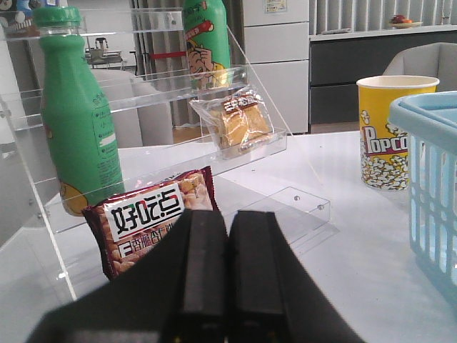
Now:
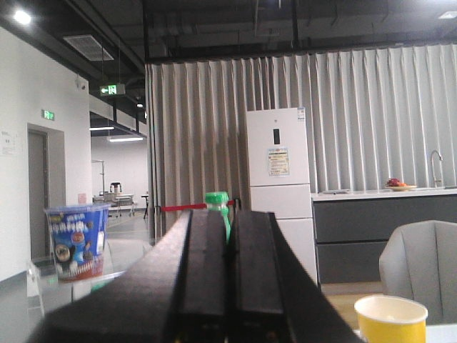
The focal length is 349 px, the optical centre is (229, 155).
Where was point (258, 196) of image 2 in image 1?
[253, 38]
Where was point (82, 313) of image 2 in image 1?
on the gripper
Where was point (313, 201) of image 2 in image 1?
[310, 42]
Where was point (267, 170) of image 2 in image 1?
[263, 7]
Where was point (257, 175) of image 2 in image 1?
[252, 13]
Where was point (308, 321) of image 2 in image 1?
on the gripper
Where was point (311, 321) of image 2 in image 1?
on the gripper
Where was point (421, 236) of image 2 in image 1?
[424, 59]
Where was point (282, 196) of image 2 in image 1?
[278, 37]
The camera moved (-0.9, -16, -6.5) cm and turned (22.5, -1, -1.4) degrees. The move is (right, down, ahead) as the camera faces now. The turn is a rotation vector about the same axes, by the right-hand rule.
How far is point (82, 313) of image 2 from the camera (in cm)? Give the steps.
Same point in image 1: it moves with the camera, so can't triangulate
Depth by eye: about 6.6 cm
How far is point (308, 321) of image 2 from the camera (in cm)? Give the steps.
Same point in image 1: it moves with the camera, so can't triangulate
Depth by eye: about 6.9 cm
